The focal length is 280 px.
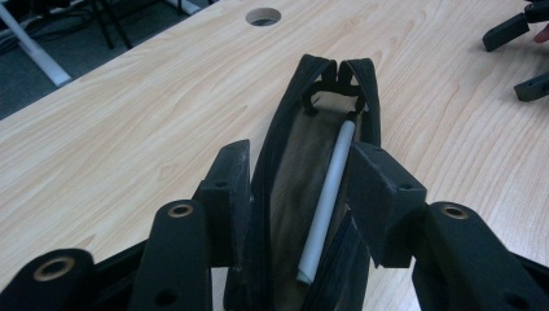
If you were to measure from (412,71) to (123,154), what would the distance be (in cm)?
31.5

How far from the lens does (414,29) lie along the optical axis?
36.0cm

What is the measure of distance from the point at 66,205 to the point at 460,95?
38.6 cm

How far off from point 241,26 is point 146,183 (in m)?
0.251

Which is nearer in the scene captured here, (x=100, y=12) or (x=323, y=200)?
(x=323, y=200)

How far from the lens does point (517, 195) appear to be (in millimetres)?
222

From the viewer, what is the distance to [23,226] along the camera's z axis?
227 millimetres

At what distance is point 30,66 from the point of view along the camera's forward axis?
1.368 meters

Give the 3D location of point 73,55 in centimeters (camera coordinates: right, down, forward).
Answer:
(-100.1, -50.1, 138.5)

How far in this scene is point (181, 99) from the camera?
11.98 inches

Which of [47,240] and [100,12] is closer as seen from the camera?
[47,240]

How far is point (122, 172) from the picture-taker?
0.828 ft

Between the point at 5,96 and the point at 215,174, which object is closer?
the point at 215,174

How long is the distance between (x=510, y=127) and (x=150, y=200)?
0.332 m

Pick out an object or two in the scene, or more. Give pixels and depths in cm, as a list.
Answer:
- white pen (328, 200): 21.9 cm
- black pencil case (324, 130): 26.6 cm
- table (130, 117): 29.3 cm

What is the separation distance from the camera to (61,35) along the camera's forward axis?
149.2cm

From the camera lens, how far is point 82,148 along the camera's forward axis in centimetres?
27.1

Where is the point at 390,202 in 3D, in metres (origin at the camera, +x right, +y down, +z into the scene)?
(0.031, 0.013, 0.076)
